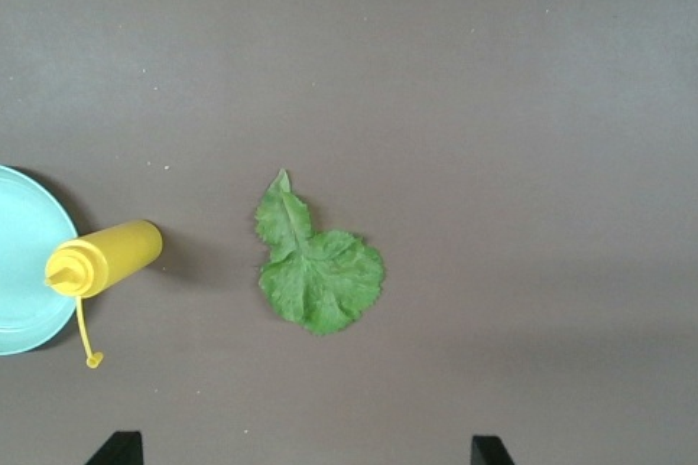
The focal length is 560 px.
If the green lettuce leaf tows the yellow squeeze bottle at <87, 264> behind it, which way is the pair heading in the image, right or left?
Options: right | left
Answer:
right
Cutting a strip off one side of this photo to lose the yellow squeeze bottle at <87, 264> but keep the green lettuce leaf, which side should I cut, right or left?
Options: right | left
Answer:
left
